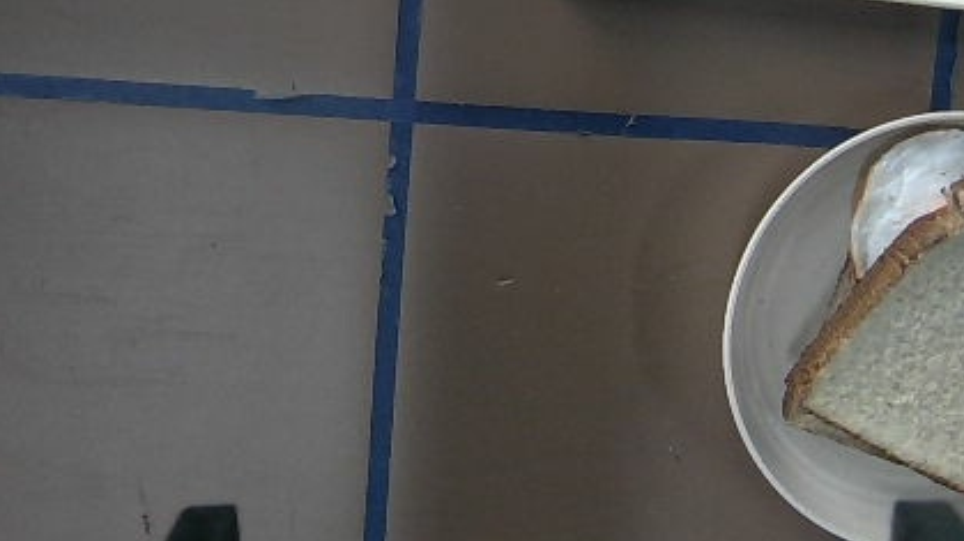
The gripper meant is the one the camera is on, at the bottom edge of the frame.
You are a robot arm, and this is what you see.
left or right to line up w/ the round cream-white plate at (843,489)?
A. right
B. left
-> A
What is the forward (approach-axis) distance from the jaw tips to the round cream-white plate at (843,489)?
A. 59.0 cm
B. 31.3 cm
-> B
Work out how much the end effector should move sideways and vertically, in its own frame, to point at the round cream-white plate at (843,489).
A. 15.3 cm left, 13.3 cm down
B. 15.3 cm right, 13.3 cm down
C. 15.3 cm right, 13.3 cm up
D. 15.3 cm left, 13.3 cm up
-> B
